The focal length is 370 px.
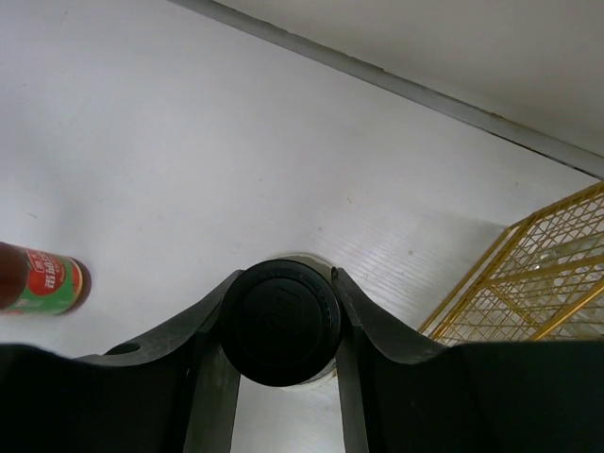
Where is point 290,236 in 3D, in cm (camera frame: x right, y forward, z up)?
(-1.3, 35.0, -0.7)

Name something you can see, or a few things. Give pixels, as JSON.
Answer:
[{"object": "tall black-capped clear bottle", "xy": [280, 326]}]

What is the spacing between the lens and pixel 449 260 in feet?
1.125

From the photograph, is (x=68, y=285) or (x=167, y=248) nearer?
(x=68, y=285)

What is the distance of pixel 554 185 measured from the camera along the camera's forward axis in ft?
1.174

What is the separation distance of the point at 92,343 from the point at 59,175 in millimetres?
169

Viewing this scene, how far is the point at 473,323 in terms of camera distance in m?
0.324

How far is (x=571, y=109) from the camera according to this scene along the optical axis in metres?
0.337

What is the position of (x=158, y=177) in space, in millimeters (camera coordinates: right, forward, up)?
(-143, 365, 50)

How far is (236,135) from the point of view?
1.228 ft

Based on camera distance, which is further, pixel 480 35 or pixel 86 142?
pixel 86 142

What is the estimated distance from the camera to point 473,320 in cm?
32.5

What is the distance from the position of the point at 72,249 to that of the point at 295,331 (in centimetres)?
33.3

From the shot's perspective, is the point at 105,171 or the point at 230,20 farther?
the point at 230,20

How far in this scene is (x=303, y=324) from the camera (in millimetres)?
100

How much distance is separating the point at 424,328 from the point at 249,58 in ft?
1.058

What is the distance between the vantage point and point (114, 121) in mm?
380

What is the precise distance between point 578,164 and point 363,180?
21.6cm
